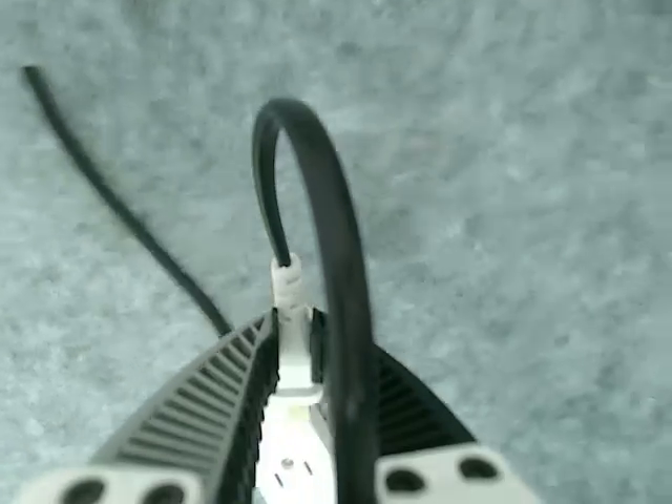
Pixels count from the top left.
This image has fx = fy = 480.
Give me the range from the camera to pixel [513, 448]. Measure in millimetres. 173 millimetres.
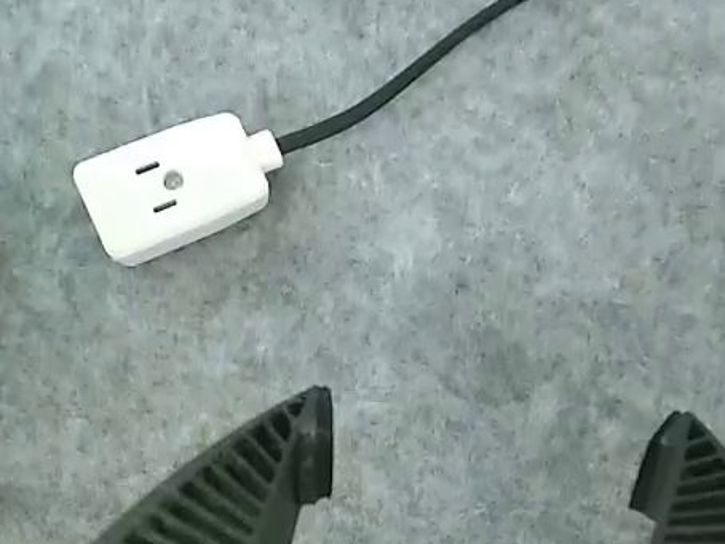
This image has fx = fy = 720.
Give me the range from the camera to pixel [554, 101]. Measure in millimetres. 242 millimetres.
